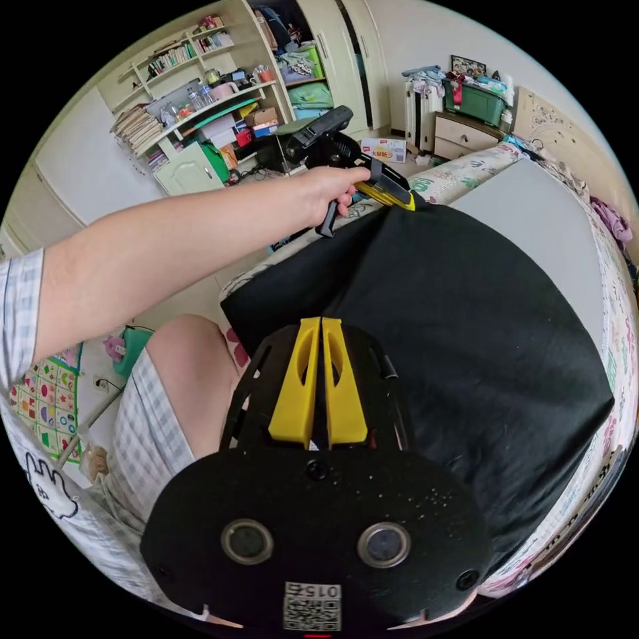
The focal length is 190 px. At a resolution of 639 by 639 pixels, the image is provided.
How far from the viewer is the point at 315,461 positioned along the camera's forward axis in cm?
4.7

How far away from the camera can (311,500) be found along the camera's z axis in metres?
0.037

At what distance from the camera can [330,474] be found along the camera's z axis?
0.043 meters

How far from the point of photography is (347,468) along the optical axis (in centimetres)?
4.4

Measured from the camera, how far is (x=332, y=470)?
4.4 cm

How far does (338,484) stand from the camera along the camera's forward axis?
4.0 cm

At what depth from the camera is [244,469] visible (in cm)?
4.3

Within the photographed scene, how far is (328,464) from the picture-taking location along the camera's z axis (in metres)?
0.046
